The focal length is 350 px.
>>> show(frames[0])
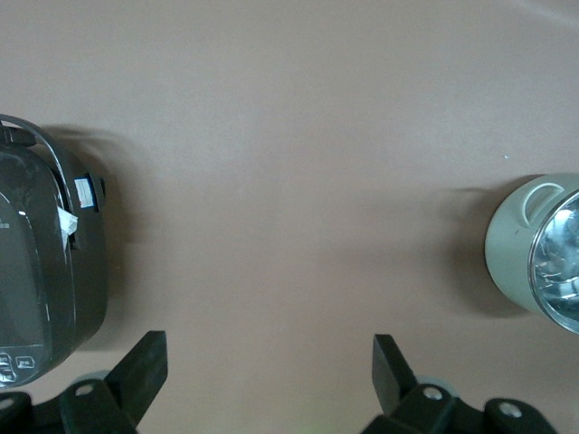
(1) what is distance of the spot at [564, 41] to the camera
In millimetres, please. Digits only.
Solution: 591
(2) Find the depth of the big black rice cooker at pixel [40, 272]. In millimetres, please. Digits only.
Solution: 459
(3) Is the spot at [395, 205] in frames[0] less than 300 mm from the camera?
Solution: no
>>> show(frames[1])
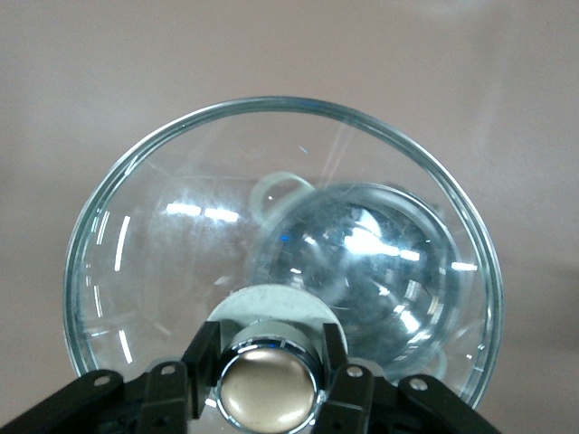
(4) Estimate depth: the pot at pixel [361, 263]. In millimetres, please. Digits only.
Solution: 285
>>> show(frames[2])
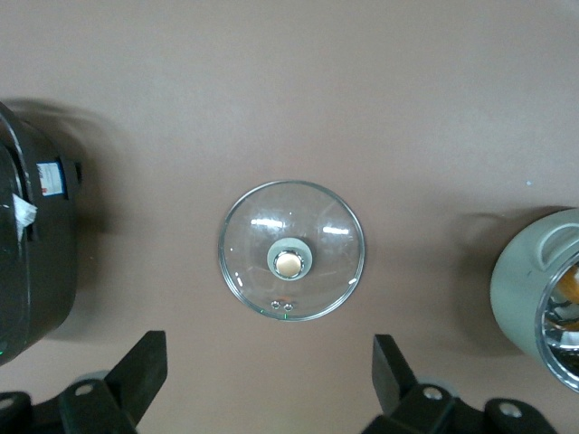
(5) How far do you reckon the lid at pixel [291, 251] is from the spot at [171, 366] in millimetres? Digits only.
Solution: 328
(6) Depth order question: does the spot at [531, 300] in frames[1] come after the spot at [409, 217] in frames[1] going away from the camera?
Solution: yes
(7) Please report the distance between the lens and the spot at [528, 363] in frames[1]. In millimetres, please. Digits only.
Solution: 523
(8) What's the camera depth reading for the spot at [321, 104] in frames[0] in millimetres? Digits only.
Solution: 605
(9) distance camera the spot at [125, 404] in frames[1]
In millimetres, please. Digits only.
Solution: 105
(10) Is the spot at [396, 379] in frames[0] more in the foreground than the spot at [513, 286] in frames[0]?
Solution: yes
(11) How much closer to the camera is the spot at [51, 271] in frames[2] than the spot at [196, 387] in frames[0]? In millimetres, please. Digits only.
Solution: 186
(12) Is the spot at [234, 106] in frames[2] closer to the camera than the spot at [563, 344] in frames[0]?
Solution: yes
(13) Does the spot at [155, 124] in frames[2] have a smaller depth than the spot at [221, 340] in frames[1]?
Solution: no
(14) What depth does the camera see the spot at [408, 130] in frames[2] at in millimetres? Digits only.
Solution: 537
